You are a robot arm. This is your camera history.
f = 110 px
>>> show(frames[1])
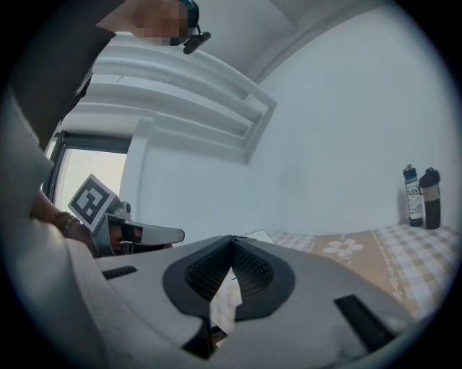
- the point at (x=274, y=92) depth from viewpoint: 89 centimetres
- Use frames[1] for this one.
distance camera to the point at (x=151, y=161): 64 centimetres
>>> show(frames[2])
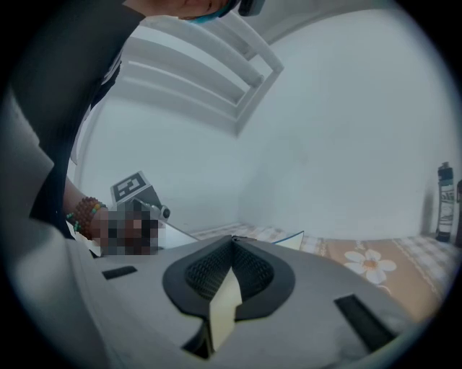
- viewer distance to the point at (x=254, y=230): 55 centimetres
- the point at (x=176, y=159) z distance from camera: 55 centimetres
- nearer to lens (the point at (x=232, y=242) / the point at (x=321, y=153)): the point at (x=232, y=242)
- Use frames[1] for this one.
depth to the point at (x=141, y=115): 61 centimetres
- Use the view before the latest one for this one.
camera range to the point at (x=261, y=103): 103 centimetres
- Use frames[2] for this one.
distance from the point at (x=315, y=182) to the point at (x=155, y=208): 58 centimetres
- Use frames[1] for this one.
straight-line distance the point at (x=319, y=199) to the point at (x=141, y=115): 137 centimetres
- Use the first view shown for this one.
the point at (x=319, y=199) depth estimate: 57 centimetres
